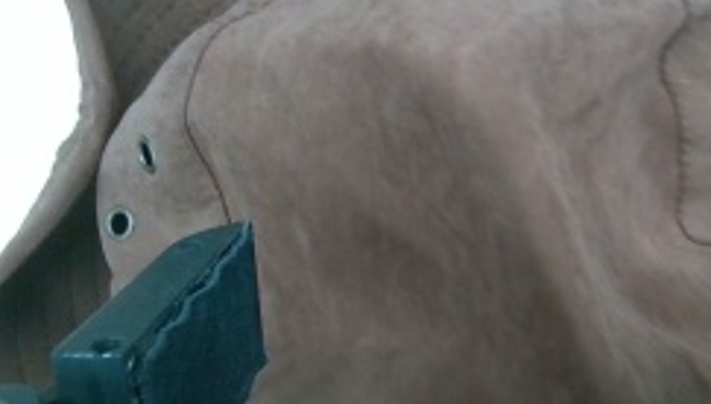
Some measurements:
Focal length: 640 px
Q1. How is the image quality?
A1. Blurry and rather dim, with an overexposed area at the left

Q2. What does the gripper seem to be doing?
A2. It seems to be reaching for or handling a brownish fabric item that looks like a hat.

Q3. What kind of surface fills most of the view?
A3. Soft, brownish suede-like fabric

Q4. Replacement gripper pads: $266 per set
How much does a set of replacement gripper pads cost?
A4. A set of replacement gripper pads costs $266.

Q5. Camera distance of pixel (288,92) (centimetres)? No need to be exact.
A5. 12 centimeters.

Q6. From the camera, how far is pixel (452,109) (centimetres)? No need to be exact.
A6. 10 centimeters.

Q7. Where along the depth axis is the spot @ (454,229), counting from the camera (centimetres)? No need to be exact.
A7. 11 centimeters.

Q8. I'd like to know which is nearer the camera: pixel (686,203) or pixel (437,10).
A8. Pixel (437,10).

